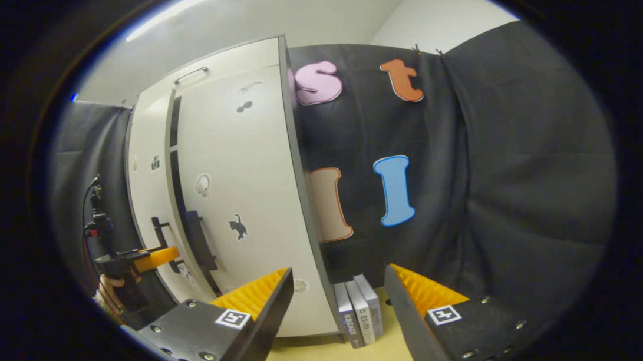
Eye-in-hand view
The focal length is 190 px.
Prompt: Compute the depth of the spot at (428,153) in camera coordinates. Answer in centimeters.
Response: 64.4 centimeters

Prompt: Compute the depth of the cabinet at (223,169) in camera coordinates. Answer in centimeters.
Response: 34.6 centimeters

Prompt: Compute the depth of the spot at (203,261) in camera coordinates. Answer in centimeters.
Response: 32.8 centimeters

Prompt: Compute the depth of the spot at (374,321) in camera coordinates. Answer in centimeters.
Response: 34.3 centimeters

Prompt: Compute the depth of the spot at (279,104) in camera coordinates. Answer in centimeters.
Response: 35.5 centimeters

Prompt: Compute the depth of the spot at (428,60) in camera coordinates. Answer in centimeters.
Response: 65.7 centimeters

